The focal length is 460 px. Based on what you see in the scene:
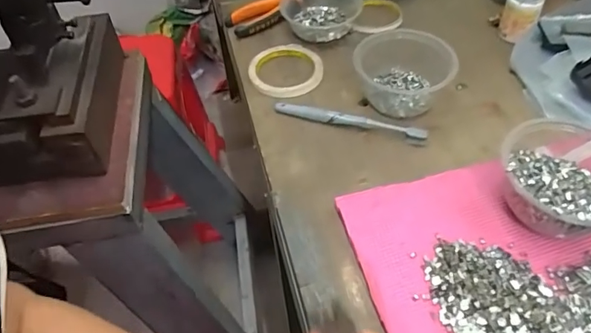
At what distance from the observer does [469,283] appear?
0.394 metres

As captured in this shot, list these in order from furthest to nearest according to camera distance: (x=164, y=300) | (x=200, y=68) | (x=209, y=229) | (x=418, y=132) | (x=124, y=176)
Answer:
(x=200, y=68)
(x=209, y=229)
(x=164, y=300)
(x=124, y=176)
(x=418, y=132)

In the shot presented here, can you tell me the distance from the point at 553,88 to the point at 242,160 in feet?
3.598

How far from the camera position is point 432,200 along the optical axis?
0.459m

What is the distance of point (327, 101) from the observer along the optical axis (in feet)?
1.916

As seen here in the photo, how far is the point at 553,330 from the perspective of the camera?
0.371 m

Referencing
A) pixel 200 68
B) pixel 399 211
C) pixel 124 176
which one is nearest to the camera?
pixel 399 211

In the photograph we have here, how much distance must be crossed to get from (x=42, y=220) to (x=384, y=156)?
1.288ft

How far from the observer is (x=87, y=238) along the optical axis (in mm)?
574

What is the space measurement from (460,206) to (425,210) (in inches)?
1.39

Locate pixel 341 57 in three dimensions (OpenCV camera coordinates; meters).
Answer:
(0.062, -0.146, 0.611)

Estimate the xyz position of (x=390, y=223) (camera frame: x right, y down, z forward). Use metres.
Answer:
(0.090, 0.053, 0.445)

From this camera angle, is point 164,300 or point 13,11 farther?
point 164,300

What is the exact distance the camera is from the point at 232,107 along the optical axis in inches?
60.30

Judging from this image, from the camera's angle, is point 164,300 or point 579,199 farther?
point 164,300

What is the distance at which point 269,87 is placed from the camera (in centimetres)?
58.5

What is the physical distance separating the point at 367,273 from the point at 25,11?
1.457 feet

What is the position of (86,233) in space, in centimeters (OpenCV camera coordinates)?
(-25.0, 7.9, 56.4)

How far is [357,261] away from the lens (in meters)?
0.430

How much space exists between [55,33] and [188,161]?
0.417m

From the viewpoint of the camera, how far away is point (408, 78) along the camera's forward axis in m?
0.571

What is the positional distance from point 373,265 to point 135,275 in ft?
1.259

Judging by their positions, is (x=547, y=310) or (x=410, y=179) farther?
(x=410, y=179)
